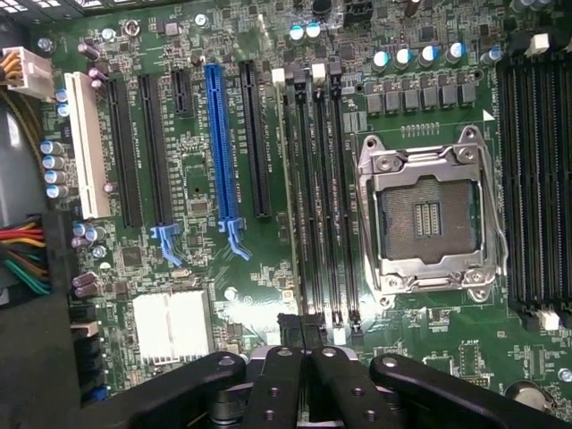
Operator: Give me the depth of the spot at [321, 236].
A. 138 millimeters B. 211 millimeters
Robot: B
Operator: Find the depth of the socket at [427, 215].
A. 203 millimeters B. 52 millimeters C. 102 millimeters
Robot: A
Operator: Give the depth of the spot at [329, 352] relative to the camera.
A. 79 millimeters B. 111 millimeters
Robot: B
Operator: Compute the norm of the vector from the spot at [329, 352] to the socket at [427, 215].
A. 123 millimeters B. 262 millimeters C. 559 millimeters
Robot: A
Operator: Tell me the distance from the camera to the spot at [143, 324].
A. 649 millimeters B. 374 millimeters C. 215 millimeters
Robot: C
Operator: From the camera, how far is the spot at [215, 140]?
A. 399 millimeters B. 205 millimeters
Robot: B
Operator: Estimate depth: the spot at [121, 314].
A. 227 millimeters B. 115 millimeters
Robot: A
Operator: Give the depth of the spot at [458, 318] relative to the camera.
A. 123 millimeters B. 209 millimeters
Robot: B
